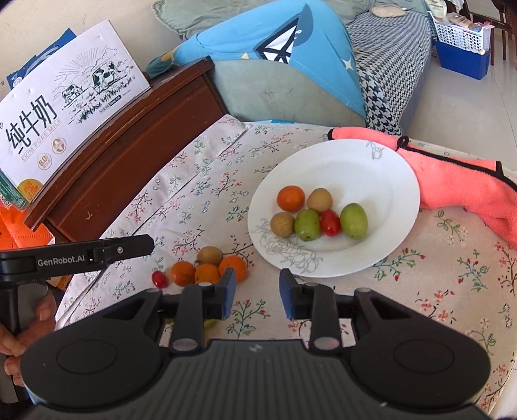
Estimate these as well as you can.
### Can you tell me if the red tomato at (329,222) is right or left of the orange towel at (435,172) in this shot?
left

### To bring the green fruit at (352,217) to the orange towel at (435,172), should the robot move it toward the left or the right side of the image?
right

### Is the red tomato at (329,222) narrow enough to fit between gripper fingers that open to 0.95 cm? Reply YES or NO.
NO

